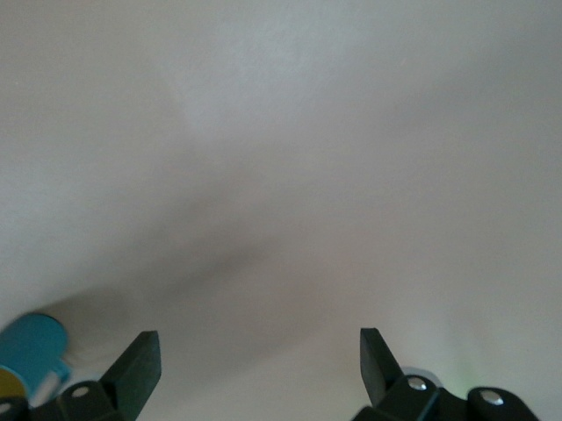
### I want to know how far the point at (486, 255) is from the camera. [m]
0.504 m

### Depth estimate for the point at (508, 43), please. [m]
0.422 m

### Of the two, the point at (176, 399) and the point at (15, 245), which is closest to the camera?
The point at (15, 245)

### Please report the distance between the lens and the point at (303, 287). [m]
0.476 m

